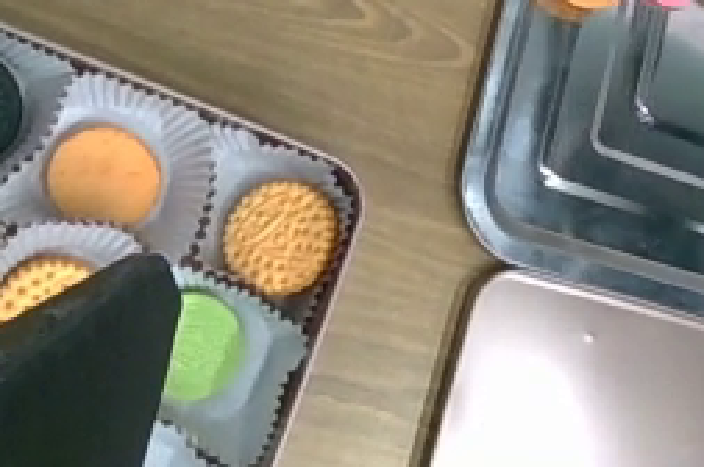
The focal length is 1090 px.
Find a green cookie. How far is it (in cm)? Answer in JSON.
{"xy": [210, 332], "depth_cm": 44.0}
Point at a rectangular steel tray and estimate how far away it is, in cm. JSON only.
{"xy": [646, 154], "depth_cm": 54.7}
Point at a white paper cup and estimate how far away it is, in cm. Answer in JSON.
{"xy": [43, 70], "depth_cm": 42.2}
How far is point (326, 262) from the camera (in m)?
0.441
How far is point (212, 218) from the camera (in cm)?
45.0
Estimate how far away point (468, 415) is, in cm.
49.7
